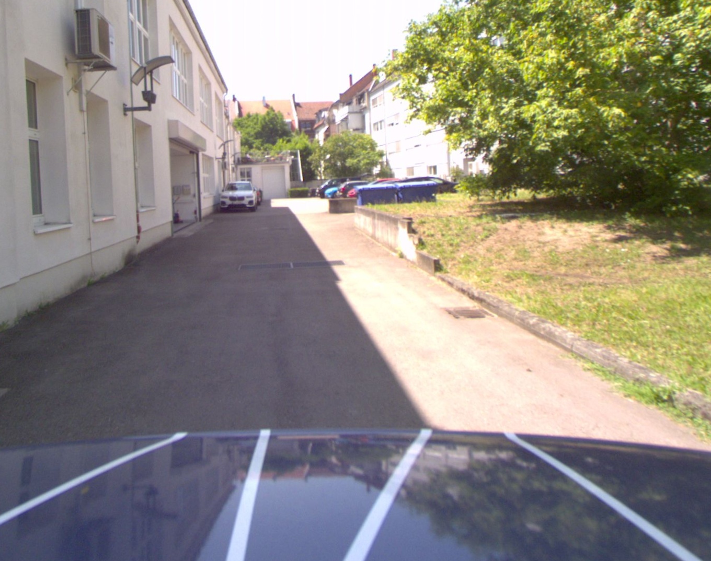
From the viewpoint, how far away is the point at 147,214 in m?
11.3

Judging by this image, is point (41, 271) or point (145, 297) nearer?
point (41, 271)

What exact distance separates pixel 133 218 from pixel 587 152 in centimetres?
890

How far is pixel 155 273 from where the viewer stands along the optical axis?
9188 millimetres

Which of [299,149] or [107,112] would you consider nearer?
[107,112]

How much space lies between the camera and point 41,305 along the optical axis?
5848mm

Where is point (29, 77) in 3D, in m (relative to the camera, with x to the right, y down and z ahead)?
(-4.40, -2.67, 5.40)

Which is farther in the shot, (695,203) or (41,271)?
(695,203)

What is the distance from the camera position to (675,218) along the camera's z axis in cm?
858

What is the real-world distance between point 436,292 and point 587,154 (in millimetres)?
3713

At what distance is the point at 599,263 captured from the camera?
7.39 metres

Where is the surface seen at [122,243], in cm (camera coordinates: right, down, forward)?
(-479, -69, 911)

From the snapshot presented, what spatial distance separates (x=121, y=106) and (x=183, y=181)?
11496 millimetres

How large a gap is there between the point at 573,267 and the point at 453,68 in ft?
18.1

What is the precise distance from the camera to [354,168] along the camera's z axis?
56.2 meters

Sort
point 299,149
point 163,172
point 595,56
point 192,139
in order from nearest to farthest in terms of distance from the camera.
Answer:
point 595,56 < point 163,172 < point 192,139 < point 299,149

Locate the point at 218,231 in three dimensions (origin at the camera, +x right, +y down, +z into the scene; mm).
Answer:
(-5116, -1721, 16962)

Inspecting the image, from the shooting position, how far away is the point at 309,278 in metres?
8.85

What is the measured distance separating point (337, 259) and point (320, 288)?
8.85 feet

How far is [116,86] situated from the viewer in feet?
28.2

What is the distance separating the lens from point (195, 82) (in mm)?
19088

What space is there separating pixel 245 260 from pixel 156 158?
4449mm

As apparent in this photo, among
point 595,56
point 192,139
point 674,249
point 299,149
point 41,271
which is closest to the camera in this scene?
point 41,271
